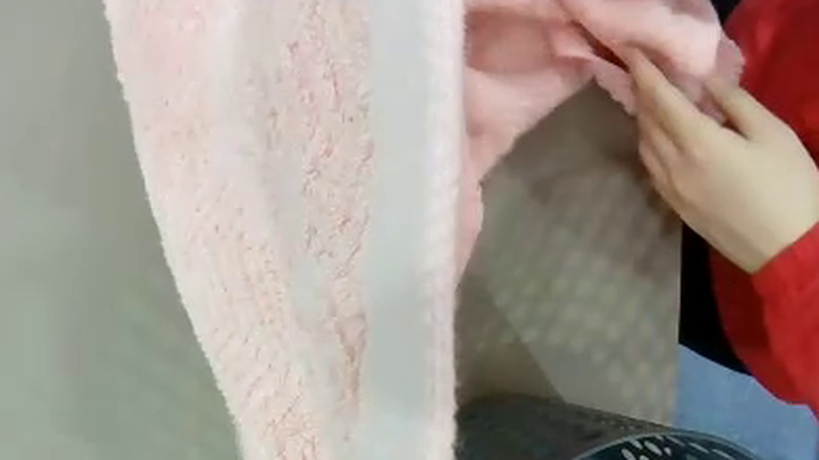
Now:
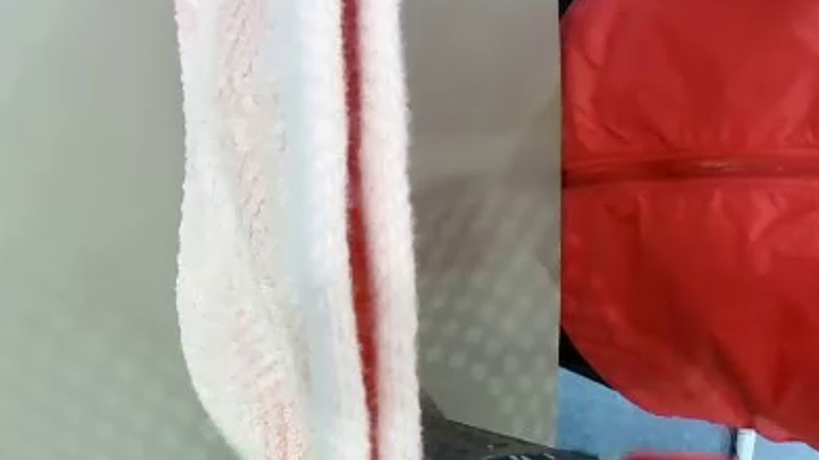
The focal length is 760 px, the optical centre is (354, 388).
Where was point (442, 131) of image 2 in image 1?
[564, 111]
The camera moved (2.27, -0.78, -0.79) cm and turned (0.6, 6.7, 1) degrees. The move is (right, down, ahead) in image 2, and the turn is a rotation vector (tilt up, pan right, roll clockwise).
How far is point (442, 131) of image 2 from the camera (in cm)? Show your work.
In image 1: (564, 111)
Lens distortion: too large to triangulate
Depth by eye ≈ 51.9 cm
